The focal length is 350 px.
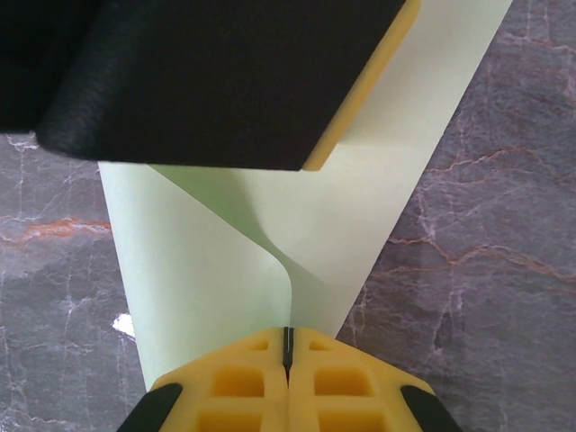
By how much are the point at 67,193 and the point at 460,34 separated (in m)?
0.13

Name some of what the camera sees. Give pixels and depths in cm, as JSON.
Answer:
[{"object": "paper", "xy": [207, 270], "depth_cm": 9.7}]

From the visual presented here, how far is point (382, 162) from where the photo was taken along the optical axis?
0.304 ft

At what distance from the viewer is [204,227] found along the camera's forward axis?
3.85 inches

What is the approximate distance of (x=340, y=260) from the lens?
0.09 meters

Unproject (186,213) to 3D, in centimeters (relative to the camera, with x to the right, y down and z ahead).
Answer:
(-3.0, 0.0, 10.0)

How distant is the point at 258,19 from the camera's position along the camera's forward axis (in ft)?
0.14

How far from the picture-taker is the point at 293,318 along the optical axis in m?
0.09

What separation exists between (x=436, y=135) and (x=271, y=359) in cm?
6.9

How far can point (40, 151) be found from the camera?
117 millimetres

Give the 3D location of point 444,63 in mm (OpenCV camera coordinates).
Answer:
(41, -40, 93)

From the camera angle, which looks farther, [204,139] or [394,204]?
[394,204]

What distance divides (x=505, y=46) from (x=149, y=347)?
13.0 centimetres

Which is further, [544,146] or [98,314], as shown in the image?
[98,314]

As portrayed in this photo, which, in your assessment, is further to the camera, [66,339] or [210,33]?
[66,339]

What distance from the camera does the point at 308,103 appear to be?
0.174ft

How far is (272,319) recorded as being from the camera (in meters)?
0.10

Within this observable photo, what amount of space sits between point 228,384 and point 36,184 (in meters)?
0.10
